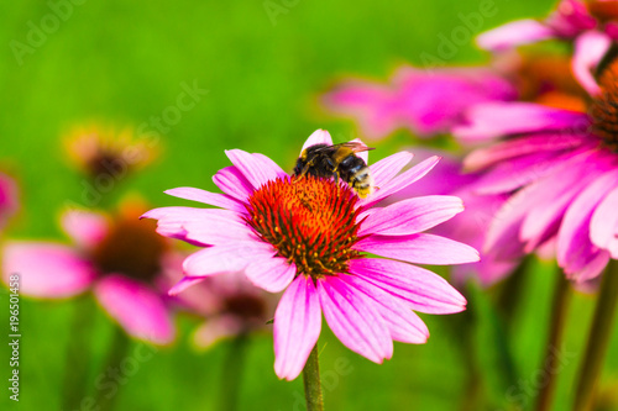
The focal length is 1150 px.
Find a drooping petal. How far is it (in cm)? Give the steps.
Location: (419, 249)
Edge pixels: (356, 243), (477, 254)
Apparent size = √((477 - 356)² + (254 - 243)²) = 121 px
Physical size ≈ 2.9 cm
Depth = focal length × physical size / apparent size = 1150 × 2.9 / 121 = 27.6 cm
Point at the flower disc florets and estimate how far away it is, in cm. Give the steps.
Location: (308, 222)
Edge pixels: (256, 190), (359, 254)
Apparent size = √((359 - 256)² + (254 - 190)²) = 121 px
Physical size ≈ 3.1 cm
Depth = focal length × physical size / apparent size = 1150 × 3.1 / 121 = 29.5 cm
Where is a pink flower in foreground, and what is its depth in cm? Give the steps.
Location: (323, 251)
Edge pixels: (150, 211), (464, 300)
Apparent size = √((464 - 150)² + (300 - 211)²) = 326 px
Physical size ≈ 7.8 cm
Depth = focal length × physical size / apparent size = 1150 × 7.8 / 326 = 27.5 cm
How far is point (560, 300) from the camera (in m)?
0.393
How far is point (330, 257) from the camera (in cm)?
28.9
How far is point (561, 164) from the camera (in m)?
0.356
